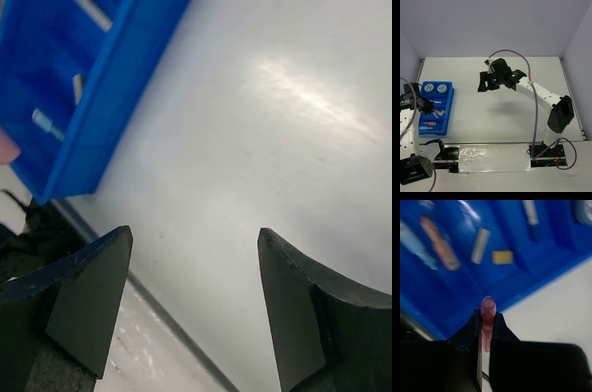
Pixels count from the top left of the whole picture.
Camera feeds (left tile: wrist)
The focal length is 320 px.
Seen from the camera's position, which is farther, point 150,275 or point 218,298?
point 150,275

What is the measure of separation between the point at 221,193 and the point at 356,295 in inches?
11.70

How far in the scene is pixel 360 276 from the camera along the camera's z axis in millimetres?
298

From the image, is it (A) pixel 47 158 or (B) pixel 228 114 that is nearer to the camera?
(B) pixel 228 114

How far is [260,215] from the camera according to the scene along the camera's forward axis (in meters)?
0.35

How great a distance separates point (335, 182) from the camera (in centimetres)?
30.1

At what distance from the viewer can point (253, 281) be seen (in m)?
0.36

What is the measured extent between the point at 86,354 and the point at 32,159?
434mm

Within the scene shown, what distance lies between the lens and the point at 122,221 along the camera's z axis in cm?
45.9

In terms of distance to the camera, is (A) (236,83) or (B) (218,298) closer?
(A) (236,83)

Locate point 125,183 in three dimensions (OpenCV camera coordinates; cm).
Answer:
(-9.8, -1.7, 44.7)

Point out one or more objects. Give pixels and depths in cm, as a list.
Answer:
- bare table (321, 155): 30.5 cm

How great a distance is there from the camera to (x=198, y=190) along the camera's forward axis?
385 millimetres

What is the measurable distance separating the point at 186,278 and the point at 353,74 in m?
0.29

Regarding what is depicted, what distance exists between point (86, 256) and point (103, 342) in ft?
0.11

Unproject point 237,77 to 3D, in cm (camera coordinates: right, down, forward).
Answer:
(4.4, -12.8, 34.1)

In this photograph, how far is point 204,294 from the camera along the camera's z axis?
1.307ft

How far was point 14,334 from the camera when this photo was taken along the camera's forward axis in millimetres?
61
